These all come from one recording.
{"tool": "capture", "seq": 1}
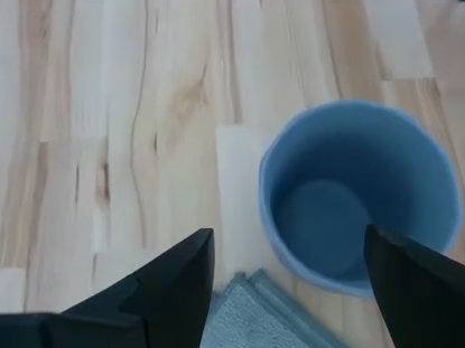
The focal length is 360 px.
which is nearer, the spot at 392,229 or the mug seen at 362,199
The spot at 392,229.
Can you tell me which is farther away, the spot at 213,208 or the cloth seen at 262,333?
The spot at 213,208.
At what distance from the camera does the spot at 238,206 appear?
About 10.1 inches.
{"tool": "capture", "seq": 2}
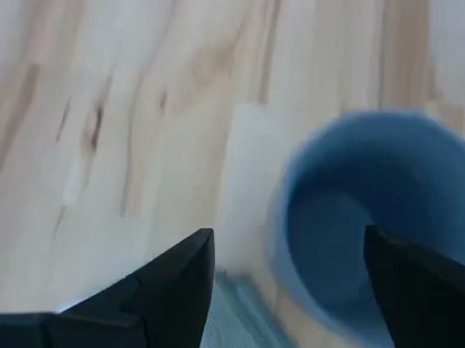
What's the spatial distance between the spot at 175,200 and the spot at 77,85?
About 3.9 inches.
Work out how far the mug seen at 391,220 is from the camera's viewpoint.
About 7.7 inches.
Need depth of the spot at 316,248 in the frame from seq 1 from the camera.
About 9.5 inches.
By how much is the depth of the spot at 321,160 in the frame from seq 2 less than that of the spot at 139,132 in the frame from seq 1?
4.5 inches.
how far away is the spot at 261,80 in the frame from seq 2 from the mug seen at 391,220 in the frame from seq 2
About 4.9 inches.
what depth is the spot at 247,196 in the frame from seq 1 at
About 10.2 inches.
